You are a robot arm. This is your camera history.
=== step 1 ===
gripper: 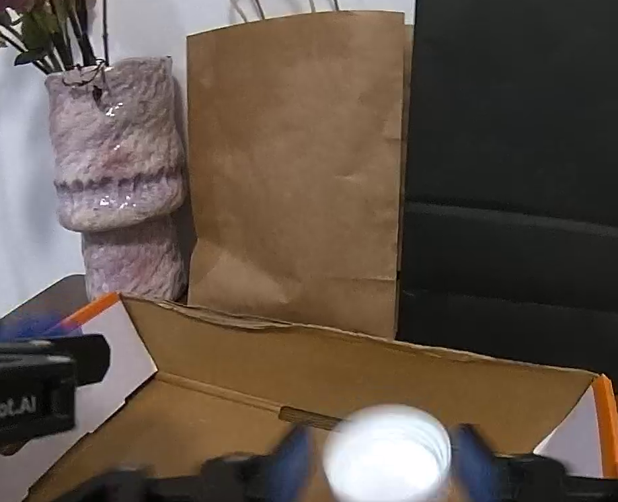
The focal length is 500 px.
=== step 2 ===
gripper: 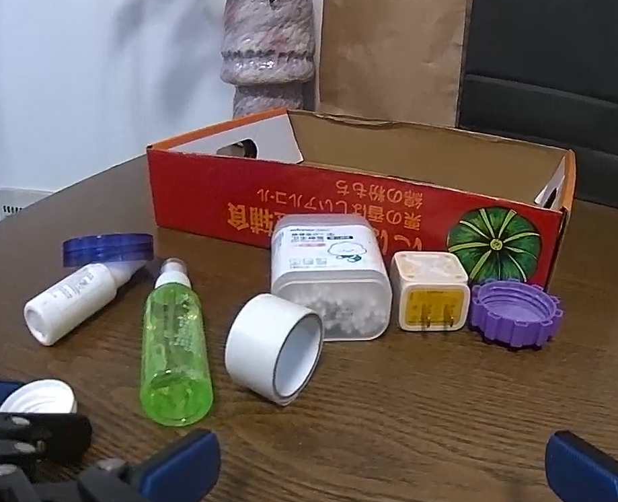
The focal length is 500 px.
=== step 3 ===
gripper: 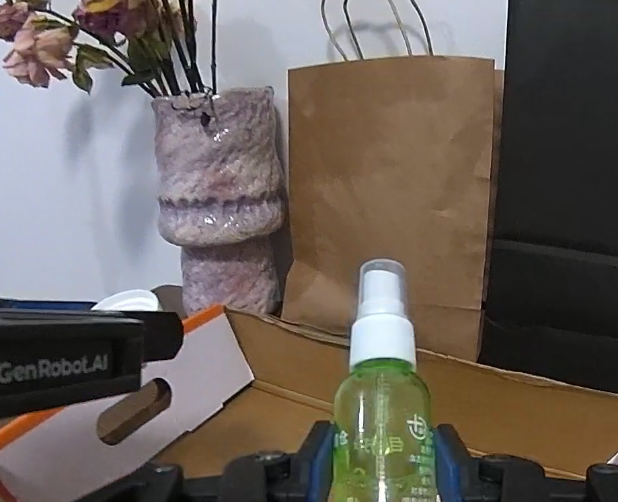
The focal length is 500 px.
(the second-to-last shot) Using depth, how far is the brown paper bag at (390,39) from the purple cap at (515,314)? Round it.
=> Approximately 48 centimetres.
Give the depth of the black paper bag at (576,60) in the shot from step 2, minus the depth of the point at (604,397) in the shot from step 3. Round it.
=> 24 centimetres.
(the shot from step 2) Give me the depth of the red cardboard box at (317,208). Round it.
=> Approximately 34 centimetres.
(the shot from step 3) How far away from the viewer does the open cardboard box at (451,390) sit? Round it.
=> Approximately 30 centimetres.
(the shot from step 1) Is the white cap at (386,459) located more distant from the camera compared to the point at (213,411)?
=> No.
